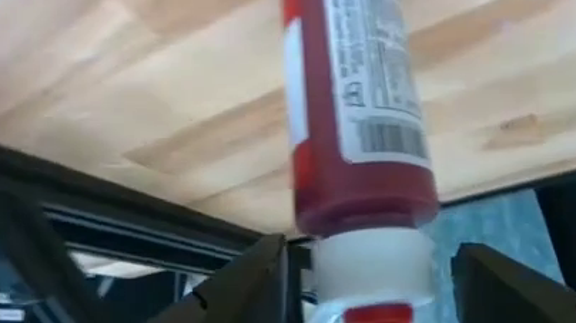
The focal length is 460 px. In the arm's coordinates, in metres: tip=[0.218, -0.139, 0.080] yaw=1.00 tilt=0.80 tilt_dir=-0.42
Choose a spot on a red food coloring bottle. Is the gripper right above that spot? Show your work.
Red food coloring bottle: pixel (357, 87)
Where the gripper would land: (375, 257)
Error right in the image ≈ 0.001 m
Error up in the image ≈ 0.020 m
Image right, in the arm's axes = (cos(yaw), sin(yaw)) = (cos(1.00), sin(1.00)) = (0.540, 0.841)
Image up, in the arm's axes = (-sin(yaw), cos(yaw)) = (-0.841, 0.540)
Move = error right × image right + error up × image up = 0.001 × (0.540, 0.841) + 0.020 × (-0.841, 0.540) = (-0.016, 0.012) m
New position = tip + move = (0.218, -0.139) + (-0.016, 0.012) = (0.202, -0.127) m
Length of the move = √((-0.016)² + 0.012²) = 0.02000 m
Lined up (within 0.02 m)? 0.02000 ≥ 0.02, so no
